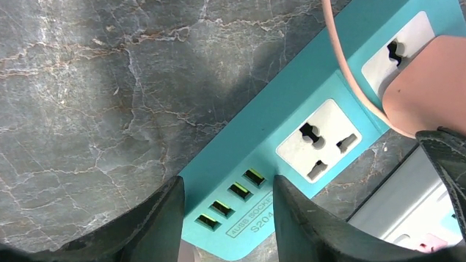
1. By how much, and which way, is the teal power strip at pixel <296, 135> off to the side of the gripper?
That's 31 millimeters right.
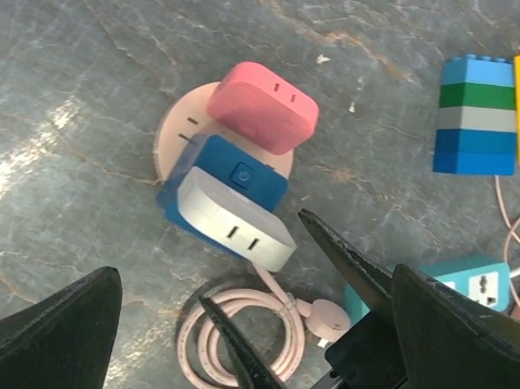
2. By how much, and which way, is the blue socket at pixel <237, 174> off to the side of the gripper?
That's 11 millimeters left.
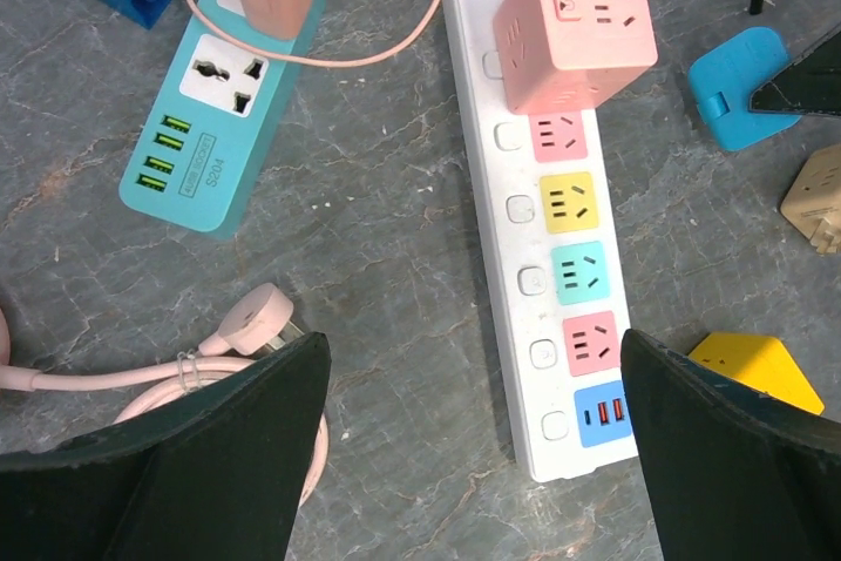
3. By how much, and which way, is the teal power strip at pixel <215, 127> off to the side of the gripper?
That's 128 millimeters left.
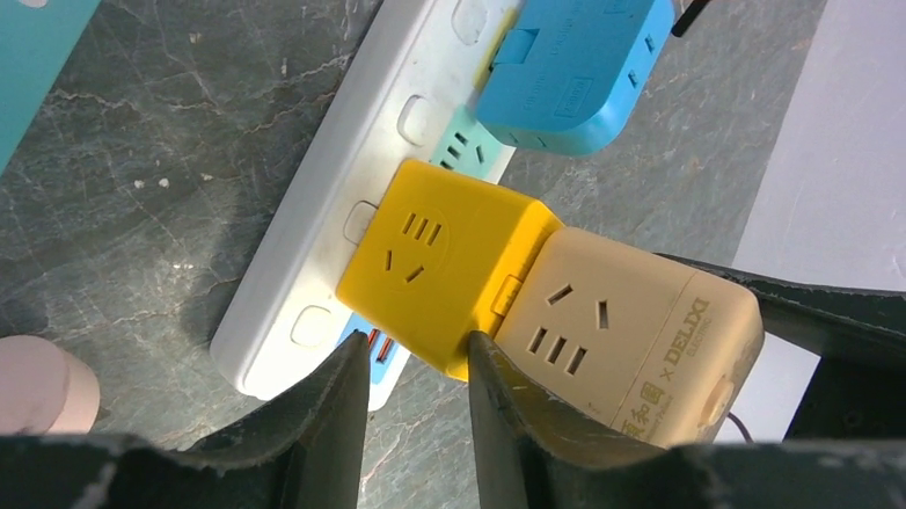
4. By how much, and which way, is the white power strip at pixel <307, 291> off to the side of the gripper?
That's 38 millimeters left.
